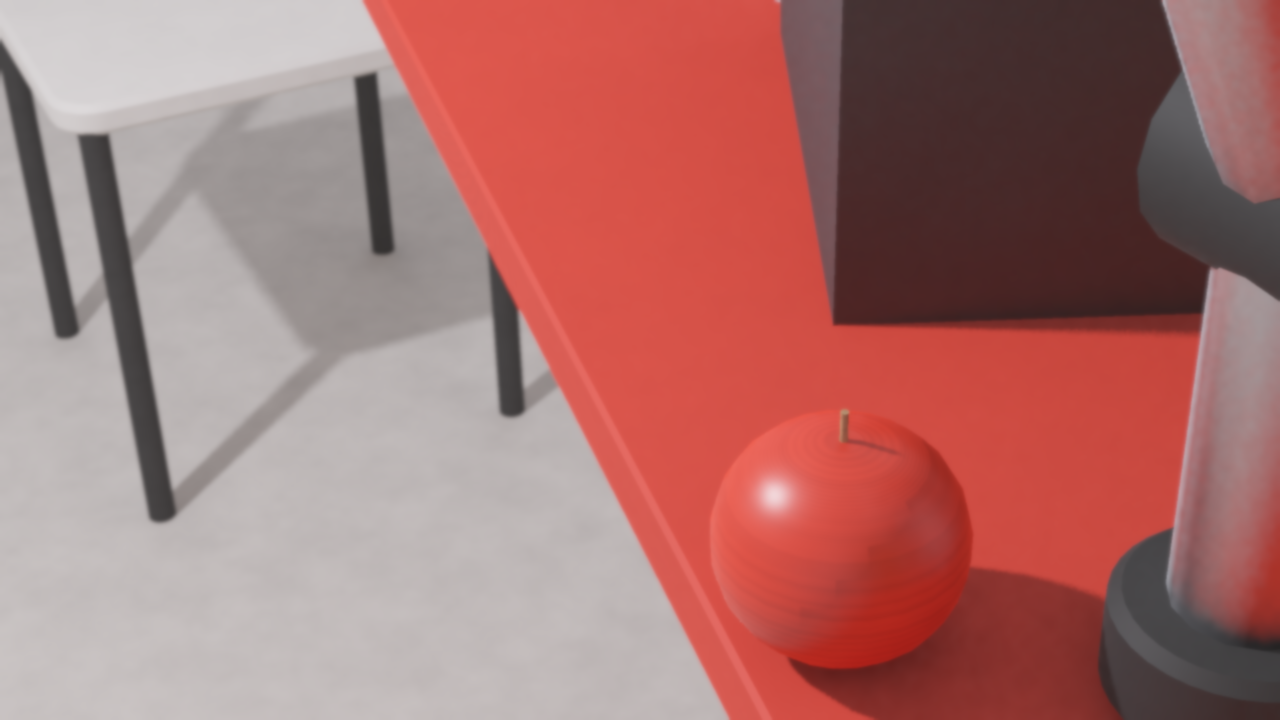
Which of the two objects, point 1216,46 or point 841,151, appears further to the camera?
point 841,151

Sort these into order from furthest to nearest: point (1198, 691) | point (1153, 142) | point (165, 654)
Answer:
1. point (165, 654)
2. point (1198, 691)
3. point (1153, 142)

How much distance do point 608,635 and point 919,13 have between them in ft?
4.30

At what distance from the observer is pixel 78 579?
208.7 centimetres

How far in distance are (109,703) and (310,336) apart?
606mm

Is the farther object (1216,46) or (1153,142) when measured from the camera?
(1153,142)

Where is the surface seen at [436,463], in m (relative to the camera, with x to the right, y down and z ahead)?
(-0.208, 0.106, 2.230)

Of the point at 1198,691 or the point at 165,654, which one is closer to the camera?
the point at 1198,691

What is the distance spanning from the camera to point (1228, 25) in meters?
0.49

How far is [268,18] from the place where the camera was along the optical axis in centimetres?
204.7

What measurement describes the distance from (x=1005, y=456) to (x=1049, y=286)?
9.2 centimetres

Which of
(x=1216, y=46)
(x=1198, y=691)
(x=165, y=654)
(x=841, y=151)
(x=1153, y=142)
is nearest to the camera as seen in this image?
(x=1216, y=46)

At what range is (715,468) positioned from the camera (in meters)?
0.75

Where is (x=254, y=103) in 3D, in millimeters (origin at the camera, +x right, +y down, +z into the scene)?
(-517, -344, 2921)

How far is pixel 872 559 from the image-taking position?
0.62 m

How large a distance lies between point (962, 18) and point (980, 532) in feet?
0.58

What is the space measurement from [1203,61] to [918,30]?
0.26 m

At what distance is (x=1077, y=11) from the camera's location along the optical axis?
2.467ft

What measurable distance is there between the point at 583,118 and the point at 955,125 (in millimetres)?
237

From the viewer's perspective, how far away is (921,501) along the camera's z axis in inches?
24.62

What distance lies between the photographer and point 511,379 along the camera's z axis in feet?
7.44

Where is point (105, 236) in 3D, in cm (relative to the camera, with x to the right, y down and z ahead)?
(-48.5, -11.2, 197.6)

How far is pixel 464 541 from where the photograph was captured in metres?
2.12
